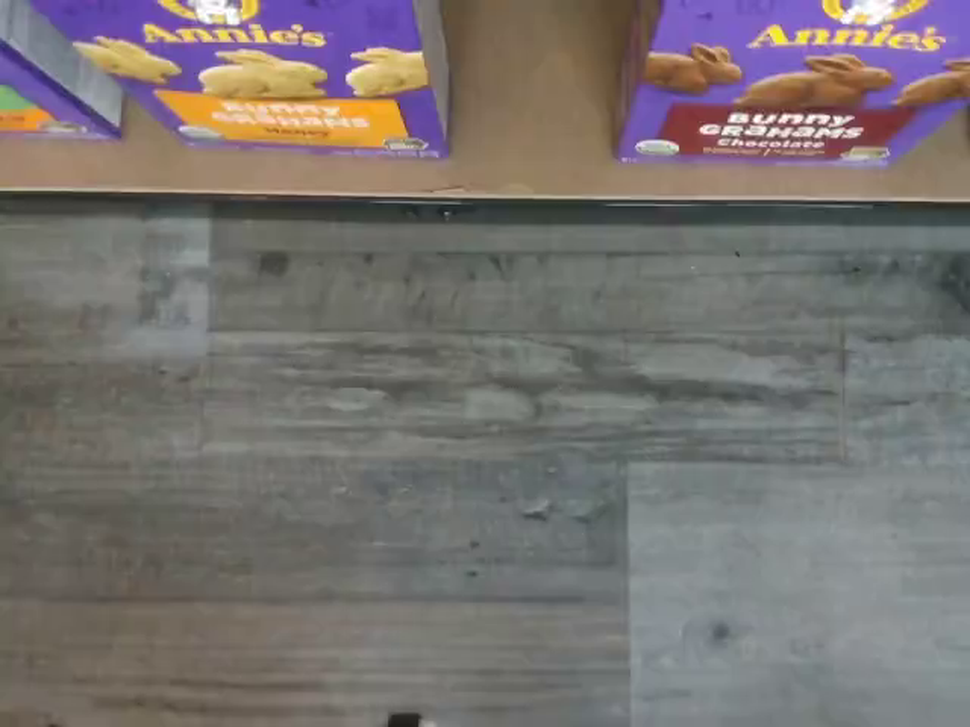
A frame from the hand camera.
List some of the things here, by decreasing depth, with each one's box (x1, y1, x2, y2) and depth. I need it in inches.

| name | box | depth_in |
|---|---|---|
| purple cracker box | [0, 0, 123, 139] | 16.1 |
| purple cracker box | [35, 0, 449, 158] | 14.6 |
| purple cracker box | [618, 0, 970, 167] | 14.3 |

